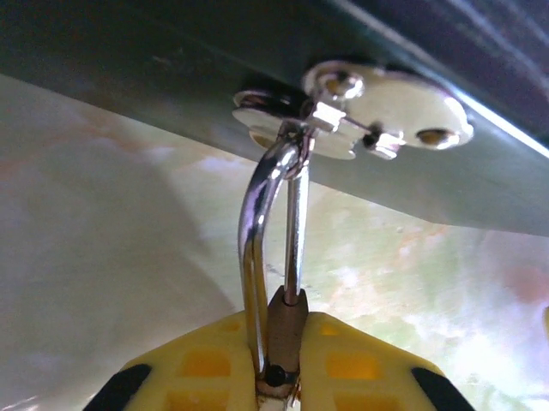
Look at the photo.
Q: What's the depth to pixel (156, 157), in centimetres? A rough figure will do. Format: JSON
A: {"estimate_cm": 10}
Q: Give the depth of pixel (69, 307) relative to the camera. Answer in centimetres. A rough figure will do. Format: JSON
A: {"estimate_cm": 9}
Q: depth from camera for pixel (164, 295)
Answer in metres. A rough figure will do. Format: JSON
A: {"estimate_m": 0.10}
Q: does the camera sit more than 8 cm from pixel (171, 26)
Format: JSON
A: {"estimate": false}
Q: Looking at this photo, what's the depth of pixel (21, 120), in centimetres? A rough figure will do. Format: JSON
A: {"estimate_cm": 9}
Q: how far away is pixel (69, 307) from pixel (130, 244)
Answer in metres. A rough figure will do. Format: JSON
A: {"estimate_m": 0.02}
